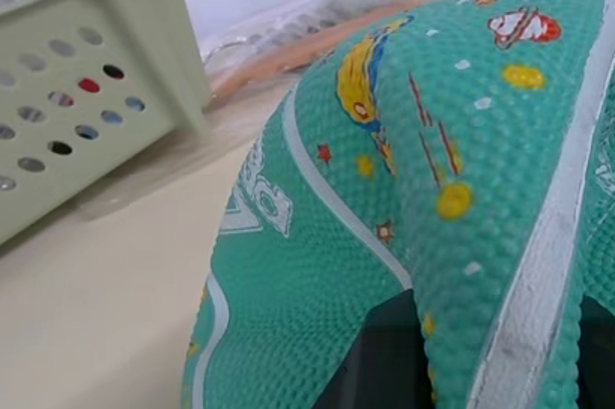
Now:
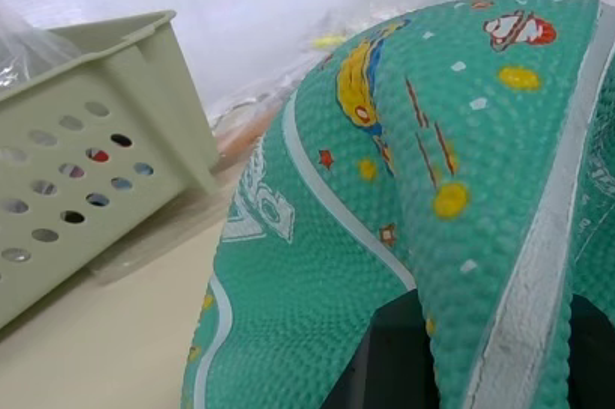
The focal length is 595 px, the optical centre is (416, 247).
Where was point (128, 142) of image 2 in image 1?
[120, 74]
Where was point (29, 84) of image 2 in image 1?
[20, 4]
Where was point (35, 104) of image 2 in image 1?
[26, 25]
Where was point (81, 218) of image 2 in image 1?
[69, 150]
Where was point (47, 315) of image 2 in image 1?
[29, 246]
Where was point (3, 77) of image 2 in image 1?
out of view
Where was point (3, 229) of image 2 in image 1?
out of view
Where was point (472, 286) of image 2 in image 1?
moved
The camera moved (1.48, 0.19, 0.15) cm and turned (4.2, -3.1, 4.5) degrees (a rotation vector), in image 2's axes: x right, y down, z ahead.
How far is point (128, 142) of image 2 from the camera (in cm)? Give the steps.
Same point in image 1: (120, 74)
Lens distortion: small
Corrected for the turn = (120, 74) rotated by (-4.2, 3.1, -4.5) degrees = (153, 145)
Parallax in x = 153 - 128 = 25 px
Pixels from centre = 153 - 416 = -263 px
Depth = (focal length · move right - pixels from centre · move ahead) / parallax = (595 · 1.48 - (-263) · 0.15) / 25 = (880.6 - (-39.45)) / 25 = 920.05 / 25 = 36.8 cm
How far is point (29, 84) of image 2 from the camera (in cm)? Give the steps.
Same point in image 1: (20, 4)
Lens distortion: too large to triangulate
Depth by eye ≈ 31.1 cm
